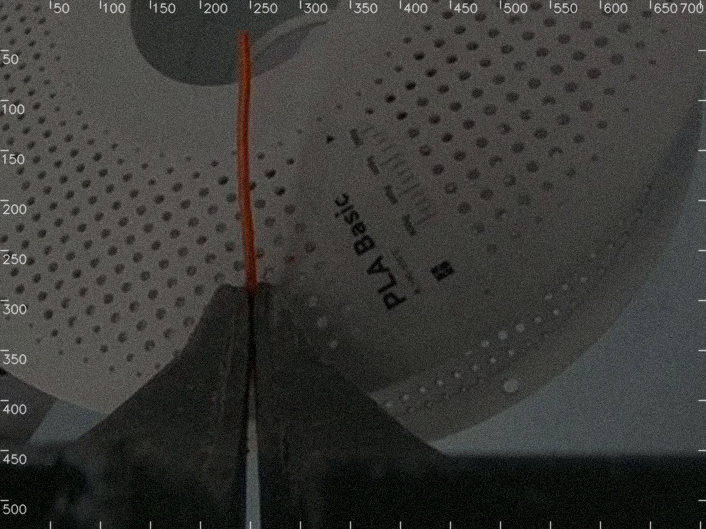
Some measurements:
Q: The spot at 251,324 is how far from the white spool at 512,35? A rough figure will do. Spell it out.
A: Seven centimetres
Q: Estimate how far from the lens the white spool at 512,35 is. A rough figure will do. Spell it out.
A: Fifteen centimetres
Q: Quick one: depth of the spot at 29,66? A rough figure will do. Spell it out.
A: Nineteen centimetres
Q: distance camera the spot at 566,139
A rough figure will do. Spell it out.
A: Fourteen centimetres
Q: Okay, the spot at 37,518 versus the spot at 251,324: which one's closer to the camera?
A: The spot at 37,518
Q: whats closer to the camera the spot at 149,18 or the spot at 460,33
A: The spot at 460,33
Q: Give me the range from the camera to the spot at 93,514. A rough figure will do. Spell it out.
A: Three centimetres
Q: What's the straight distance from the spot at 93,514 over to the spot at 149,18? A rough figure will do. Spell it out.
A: Seventeen centimetres
